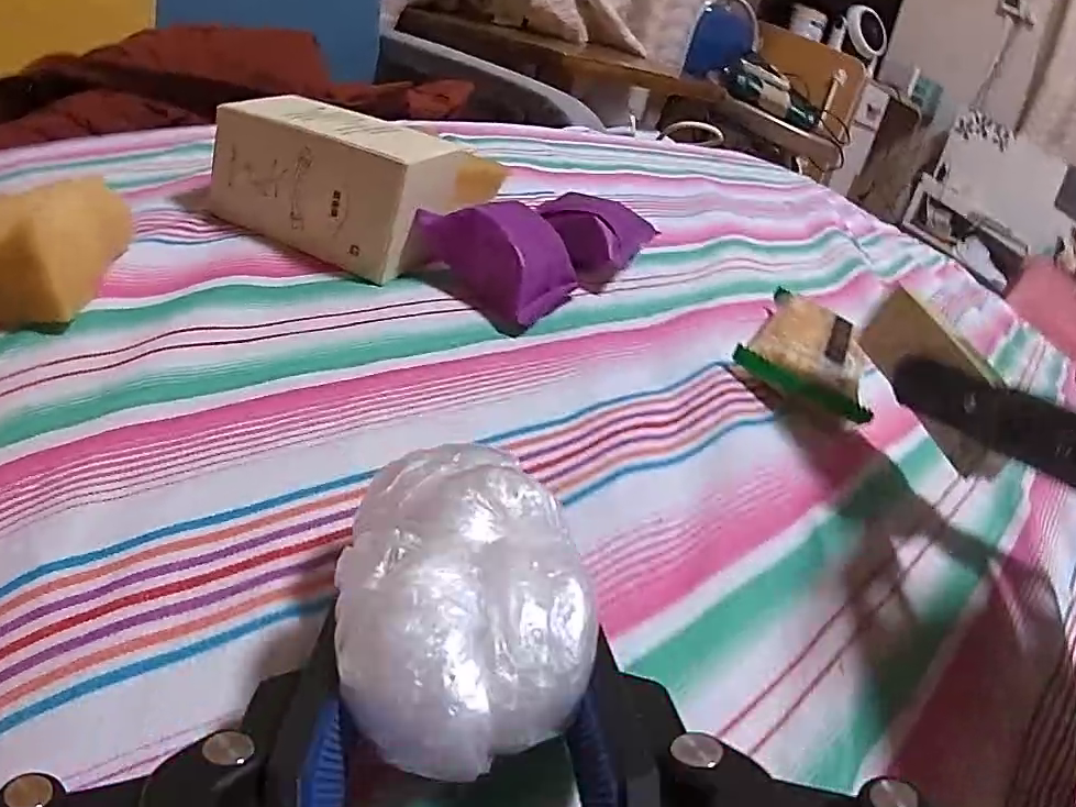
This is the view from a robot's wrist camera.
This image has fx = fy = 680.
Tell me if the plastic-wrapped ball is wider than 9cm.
no
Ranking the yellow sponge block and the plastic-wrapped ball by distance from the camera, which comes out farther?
yellow sponge block
